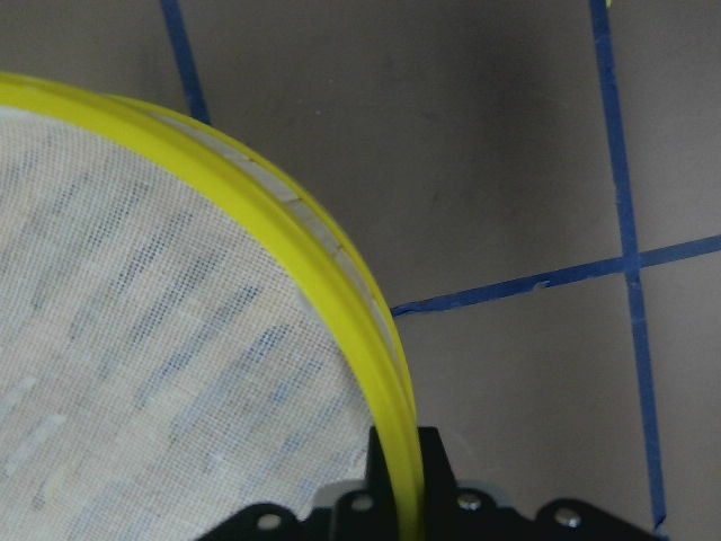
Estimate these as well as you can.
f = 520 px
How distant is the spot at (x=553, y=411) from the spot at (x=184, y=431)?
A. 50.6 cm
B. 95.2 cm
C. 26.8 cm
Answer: C
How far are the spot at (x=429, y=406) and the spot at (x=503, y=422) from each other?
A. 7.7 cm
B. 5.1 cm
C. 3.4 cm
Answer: B
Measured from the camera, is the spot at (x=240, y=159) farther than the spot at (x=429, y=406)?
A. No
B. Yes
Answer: A
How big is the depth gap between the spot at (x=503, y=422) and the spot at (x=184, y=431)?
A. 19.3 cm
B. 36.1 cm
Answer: A
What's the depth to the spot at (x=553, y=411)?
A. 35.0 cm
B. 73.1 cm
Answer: A
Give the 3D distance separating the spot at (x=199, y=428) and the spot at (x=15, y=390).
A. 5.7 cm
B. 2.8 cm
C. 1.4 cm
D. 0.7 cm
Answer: A
